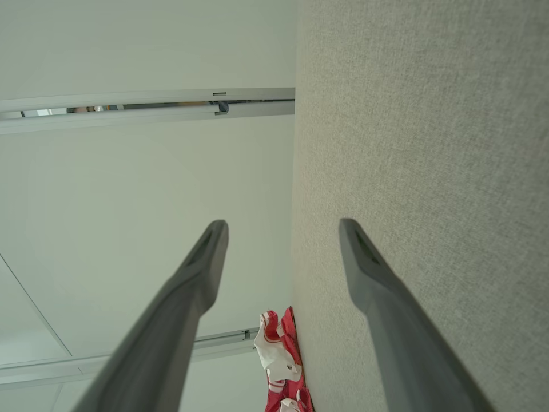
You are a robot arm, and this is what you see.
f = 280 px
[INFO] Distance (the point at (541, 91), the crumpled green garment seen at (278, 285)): Can't see any crumpled green garment.
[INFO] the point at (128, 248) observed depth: 38.5 inches.
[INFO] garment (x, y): (282, 361)
